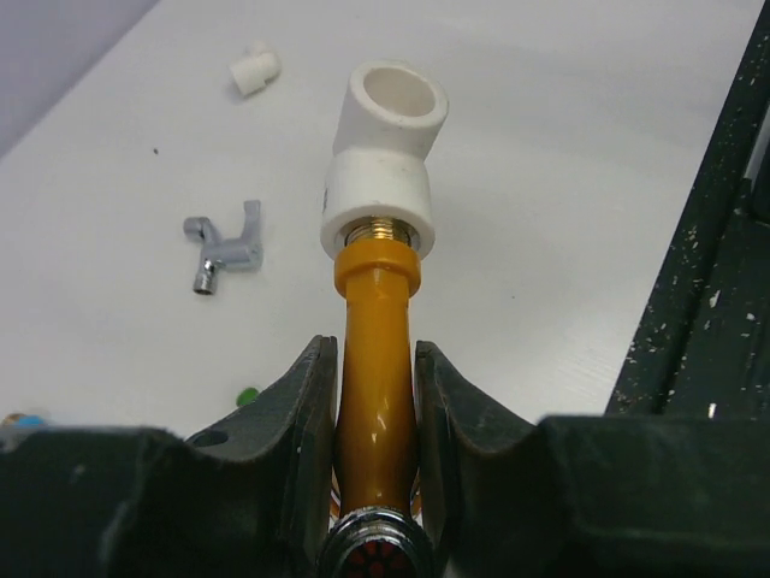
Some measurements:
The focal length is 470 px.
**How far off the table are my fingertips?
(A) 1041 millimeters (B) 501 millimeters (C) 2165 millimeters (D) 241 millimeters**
D

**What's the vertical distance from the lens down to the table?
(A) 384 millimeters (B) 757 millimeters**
A

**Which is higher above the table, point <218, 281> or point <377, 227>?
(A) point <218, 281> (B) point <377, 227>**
B

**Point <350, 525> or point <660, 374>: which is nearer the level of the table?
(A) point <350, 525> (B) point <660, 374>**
B

